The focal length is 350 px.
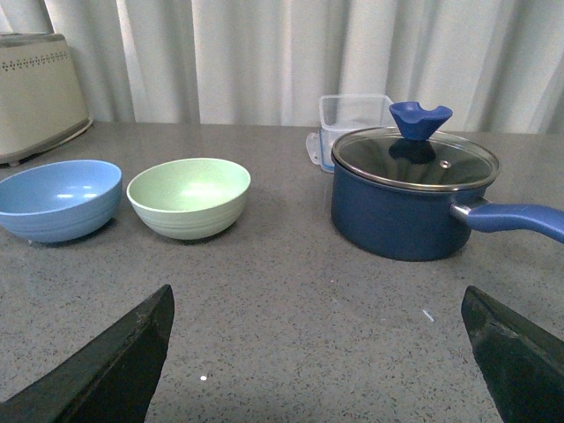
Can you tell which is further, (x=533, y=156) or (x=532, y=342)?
(x=533, y=156)

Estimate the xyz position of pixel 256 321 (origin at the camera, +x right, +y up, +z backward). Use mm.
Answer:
(-22, -88, -291)

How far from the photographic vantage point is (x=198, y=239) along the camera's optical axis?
0.39 metres

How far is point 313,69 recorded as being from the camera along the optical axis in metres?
0.69

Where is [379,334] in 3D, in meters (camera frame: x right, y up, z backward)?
(0.077, -0.095, -0.279)

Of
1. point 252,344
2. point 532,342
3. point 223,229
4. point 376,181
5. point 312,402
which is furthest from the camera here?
point 223,229

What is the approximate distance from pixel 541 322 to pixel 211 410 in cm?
27.3

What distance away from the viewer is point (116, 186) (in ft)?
1.27

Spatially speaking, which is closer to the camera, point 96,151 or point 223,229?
point 223,229

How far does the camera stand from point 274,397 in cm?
23.5

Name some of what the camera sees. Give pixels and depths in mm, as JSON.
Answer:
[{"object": "dark navy lidded pot", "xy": [411, 191], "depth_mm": 309}, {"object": "green bowl", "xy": [189, 197], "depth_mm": 448}]

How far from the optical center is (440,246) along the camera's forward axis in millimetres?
346

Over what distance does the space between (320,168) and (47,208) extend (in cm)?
38.1

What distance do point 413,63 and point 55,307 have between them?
28.53 inches

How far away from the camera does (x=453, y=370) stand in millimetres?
251

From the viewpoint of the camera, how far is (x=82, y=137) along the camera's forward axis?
2.300 feet

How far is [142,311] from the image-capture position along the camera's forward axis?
0.09 m

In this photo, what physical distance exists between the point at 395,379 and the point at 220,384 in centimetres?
12.2
